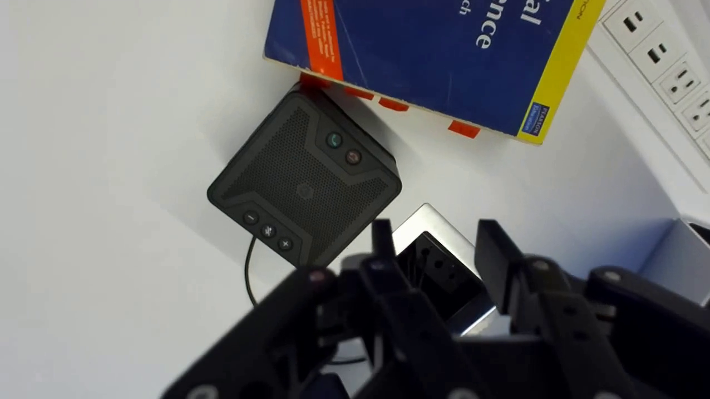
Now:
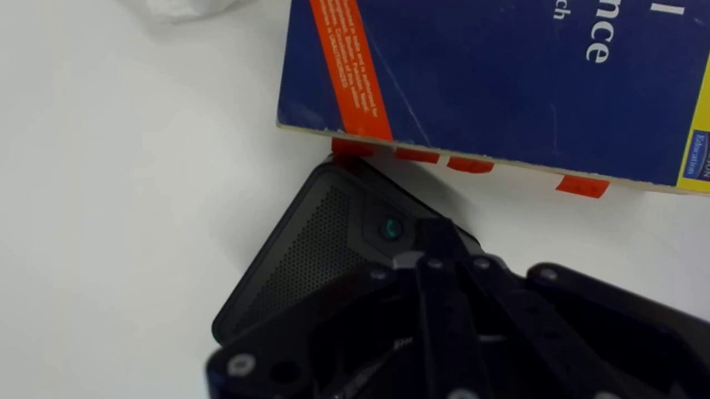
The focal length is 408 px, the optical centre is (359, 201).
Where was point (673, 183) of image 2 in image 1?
[515, 134]
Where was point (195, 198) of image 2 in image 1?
[190, 100]
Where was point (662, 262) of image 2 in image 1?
[512, 187]
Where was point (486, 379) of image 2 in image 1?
on the gripper
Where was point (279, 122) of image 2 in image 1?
[264, 55]
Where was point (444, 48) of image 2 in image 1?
[386, 21]
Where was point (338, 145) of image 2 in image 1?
[304, 78]
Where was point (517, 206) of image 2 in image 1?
[425, 138]
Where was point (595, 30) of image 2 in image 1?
[484, 26]
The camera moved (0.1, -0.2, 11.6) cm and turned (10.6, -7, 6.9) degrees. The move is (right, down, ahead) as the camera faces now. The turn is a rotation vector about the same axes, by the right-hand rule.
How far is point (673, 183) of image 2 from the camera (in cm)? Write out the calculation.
Match in image 1: (515, 134)
Lens distortion: small
With the camera's turn undone = (515, 134) rotated by (-10.6, 7, -6.9) degrees = (567, 186)
Parallax in x = 567 − 673 = -106 px
Pixels from centre = 567 − 359 = 208 px
Depth = (focal length × move right − pixels from centre × move ahead) ÷ parallax = (408 × 0.1 − 208 × 11.6) ÷ (-106) = (40.8 − 2412.8) ÷ (-106) = -2372 ÷ (-106) = 22.4 cm
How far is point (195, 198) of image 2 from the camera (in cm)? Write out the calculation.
Match in image 1: (190, 100)
Lens distortion: small
With the camera's turn undone = (190, 100) rotated by (-10.6, 7, -6.9) degrees = (243, 196)
Parallax in x = 243 − 195 = 48 px
Pixels from centre = 243 − 359 = -116 px
Depth = (focal length × move right − pixels from centre × move ahead) ÷ parallax = (408 × 0.1 − (-116) × 11.6) ÷ 48 = (40.8 − (-1345.6)) ÷ 48 = 1386.4 ÷ 48 = 28.9 cm
